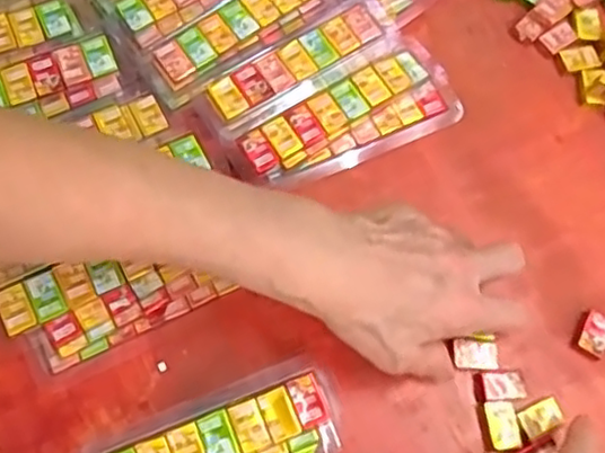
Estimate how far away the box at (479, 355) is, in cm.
41.4
